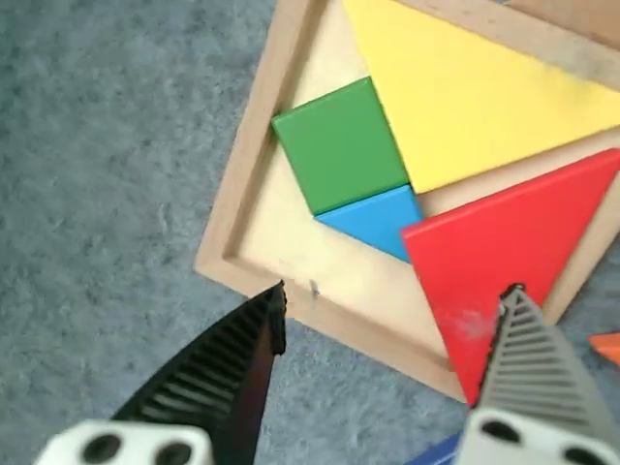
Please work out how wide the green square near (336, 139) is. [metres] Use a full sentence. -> Side to side, the width of the green square near (336, 139) is about 0.034 m.
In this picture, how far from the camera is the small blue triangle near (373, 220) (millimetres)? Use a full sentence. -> Relative to the camera, the small blue triangle near (373, 220) sits at a depth of 146 mm.
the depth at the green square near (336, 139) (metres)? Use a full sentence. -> The distance between the lens and the green square near (336, 139) is 0.141 m.
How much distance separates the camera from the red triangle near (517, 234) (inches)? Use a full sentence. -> Measured from the camera, the red triangle near (517, 234) is 5.4 in away.
